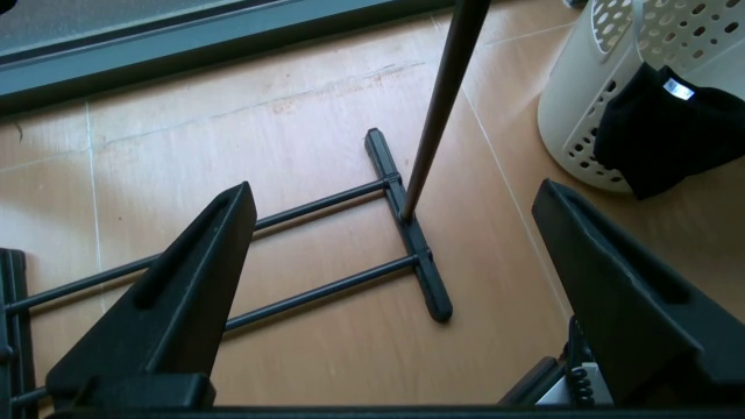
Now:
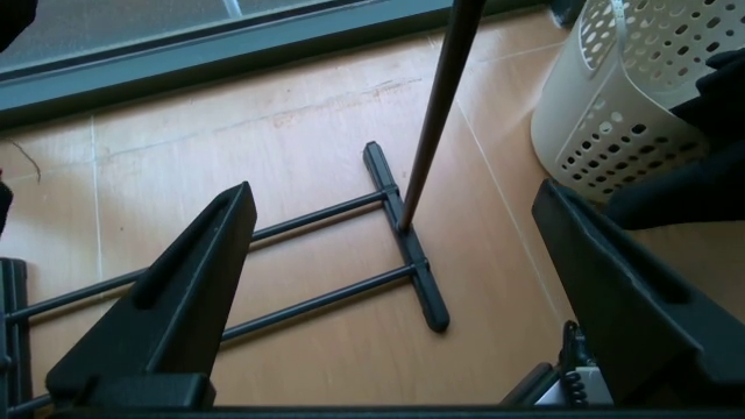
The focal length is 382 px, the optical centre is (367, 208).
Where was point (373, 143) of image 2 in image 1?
[374, 130]
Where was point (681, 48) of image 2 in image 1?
[697, 29]
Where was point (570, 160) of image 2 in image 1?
[578, 147]
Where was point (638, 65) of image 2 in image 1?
[651, 47]
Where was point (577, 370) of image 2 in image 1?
[584, 366]
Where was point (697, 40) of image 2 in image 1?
[715, 20]
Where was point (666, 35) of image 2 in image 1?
[682, 15]
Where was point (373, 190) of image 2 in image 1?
[374, 178]
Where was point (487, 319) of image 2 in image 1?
[490, 309]
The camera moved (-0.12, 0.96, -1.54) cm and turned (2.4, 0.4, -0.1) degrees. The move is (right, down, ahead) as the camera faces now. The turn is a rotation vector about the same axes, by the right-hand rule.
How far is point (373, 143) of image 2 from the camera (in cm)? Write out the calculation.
In image 1: (374, 130)
Lens distortion: small
Corrected for the turn = (374, 130) rotated by (-2.4, -0.4, 0.1) degrees = (371, 147)
Parallax in y = 147 - 143 = 4 px, too small to triangulate
Depth: about 78.7 cm
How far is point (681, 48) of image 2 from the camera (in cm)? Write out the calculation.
In image 1: (697, 29)
Lens distortion: small
Corrected for the turn = (697, 29) rotated by (-2.4, -0.4, 0.1) degrees = (687, 50)
Parallax in x = 687 - 681 = 6 px, too small to triangulate
Depth: about 74.5 cm
